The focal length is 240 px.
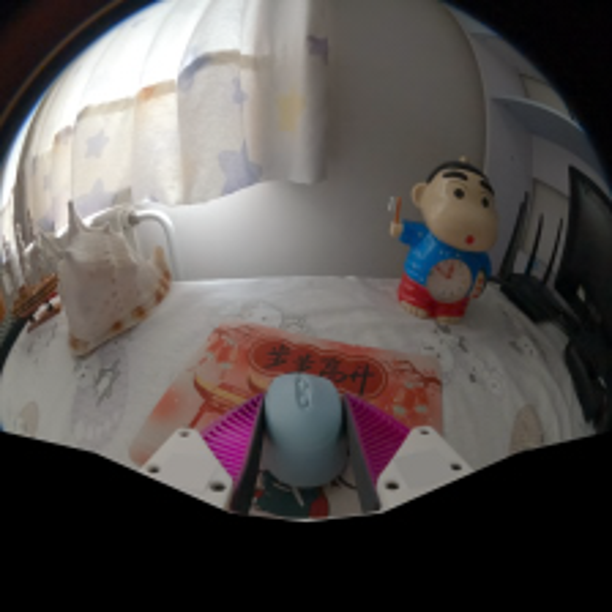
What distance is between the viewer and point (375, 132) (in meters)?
0.41

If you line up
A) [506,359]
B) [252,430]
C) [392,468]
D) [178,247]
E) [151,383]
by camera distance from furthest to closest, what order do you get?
[178,247] > [506,359] > [151,383] > [252,430] > [392,468]

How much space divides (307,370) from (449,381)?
0.516 feet

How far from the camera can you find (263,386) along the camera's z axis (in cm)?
21.1

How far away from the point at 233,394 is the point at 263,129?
483 mm

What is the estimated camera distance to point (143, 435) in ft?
0.49

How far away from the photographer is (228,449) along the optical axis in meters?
0.09

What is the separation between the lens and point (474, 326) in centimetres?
29.3

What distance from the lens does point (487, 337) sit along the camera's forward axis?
10.80 inches

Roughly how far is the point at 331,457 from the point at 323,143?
476 millimetres

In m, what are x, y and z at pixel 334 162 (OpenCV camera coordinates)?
(0.062, -0.311, 0.454)

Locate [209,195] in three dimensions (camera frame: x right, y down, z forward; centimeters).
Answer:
(-17.2, -19.4, 36.6)

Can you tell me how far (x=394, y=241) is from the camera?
0.57m

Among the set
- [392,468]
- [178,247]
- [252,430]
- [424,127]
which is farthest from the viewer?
[178,247]

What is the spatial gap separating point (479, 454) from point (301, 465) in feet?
0.57

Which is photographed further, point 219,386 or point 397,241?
point 397,241

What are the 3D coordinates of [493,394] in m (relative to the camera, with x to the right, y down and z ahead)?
(0.217, 0.104, 0.196)

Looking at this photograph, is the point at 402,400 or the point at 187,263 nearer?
the point at 402,400

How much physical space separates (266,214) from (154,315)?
34.8 cm

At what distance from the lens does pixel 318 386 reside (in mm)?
136

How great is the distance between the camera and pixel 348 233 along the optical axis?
21.79 inches

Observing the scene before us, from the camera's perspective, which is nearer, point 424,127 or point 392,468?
point 392,468

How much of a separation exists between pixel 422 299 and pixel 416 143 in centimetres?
40.1
